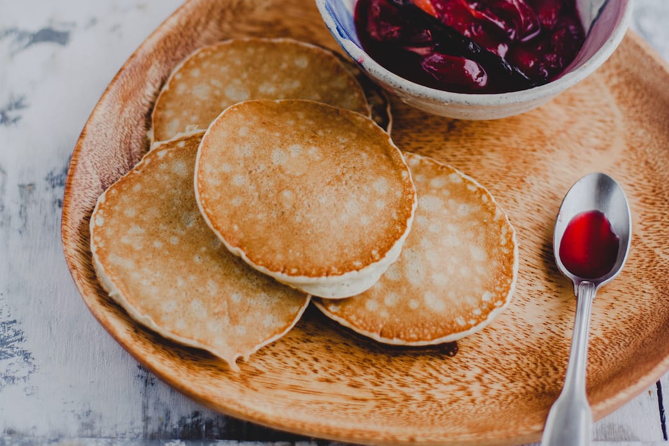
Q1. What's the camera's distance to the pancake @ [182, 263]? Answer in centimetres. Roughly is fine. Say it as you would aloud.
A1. forty-nine centimetres

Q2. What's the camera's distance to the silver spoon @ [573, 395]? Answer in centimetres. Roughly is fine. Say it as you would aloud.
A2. forty-six centimetres

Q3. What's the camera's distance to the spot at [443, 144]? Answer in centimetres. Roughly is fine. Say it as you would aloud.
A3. fifty-three centimetres

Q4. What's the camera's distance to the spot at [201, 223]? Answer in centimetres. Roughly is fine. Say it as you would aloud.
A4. fifty centimetres

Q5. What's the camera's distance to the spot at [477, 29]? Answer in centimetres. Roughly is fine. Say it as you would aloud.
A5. fifty-one centimetres

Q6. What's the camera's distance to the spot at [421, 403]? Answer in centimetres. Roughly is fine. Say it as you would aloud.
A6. forty-eight centimetres

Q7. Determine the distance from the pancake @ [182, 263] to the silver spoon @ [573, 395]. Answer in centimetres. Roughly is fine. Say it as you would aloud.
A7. seventeen centimetres

